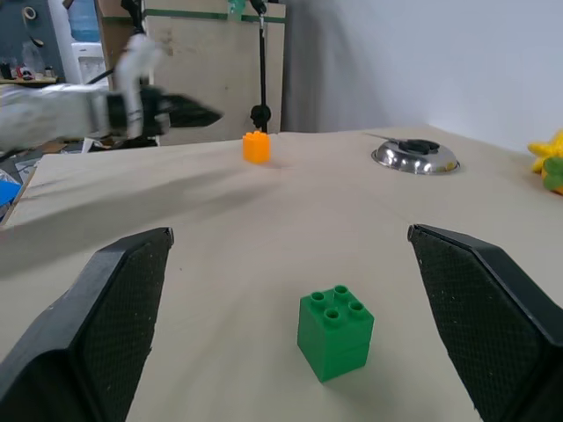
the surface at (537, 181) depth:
20.1 inches
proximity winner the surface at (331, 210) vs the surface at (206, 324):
The surface at (206, 324)
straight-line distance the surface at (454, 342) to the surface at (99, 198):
16.9 inches
